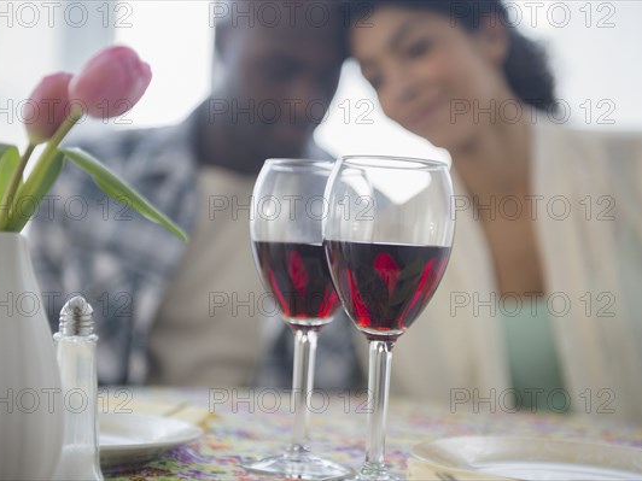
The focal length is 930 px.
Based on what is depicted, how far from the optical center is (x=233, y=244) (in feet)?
7.34

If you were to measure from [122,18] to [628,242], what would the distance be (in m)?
1.43

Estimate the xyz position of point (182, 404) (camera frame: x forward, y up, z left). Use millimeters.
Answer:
(969, -171, 144)

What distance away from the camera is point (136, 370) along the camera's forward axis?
76.9 inches

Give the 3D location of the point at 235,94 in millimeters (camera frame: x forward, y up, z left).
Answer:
(2302, 361, 210)

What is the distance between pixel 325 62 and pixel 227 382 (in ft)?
2.59

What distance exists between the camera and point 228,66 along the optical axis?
2.32 metres

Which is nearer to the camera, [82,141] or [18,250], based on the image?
[18,250]

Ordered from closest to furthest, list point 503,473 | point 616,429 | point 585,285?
point 503,473
point 616,429
point 585,285

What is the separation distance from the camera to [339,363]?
205 cm

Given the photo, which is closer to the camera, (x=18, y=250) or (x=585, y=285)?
(x=18, y=250)

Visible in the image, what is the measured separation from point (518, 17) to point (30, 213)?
2115 millimetres

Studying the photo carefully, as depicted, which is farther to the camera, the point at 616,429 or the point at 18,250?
the point at 616,429

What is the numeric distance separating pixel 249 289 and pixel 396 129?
0.58m

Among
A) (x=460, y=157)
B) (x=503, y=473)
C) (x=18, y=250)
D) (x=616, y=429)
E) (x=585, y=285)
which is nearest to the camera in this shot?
(x=18, y=250)

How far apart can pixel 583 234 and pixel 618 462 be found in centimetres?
135

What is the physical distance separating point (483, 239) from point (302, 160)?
1.48m

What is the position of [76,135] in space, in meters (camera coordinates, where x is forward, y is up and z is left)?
(2.40, 0.27, 0.63)

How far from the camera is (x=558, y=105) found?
8.06 ft

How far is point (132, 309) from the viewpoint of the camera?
200cm

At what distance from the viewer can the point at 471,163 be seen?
7.91 feet

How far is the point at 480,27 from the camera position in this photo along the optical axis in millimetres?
2384

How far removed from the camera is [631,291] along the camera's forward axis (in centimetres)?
200
